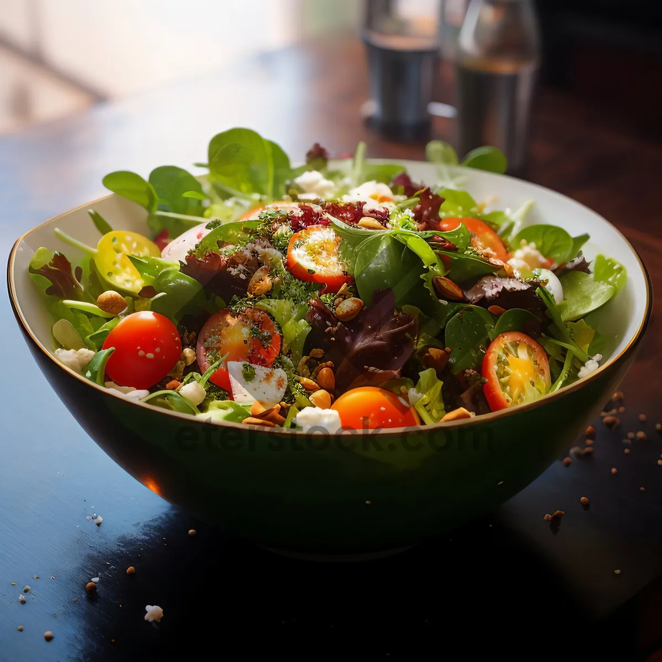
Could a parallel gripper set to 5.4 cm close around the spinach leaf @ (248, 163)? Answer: yep
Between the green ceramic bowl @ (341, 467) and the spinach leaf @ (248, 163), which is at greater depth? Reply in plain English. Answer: Comparing how far the green ceramic bowl @ (341, 467) and the spinach leaf @ (248, 163) are from the camera, the farther is the spinach leaf.
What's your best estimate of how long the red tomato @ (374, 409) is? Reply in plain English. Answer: The overall length of the red tomato @ (374, 409) works out to 3.0 cm.
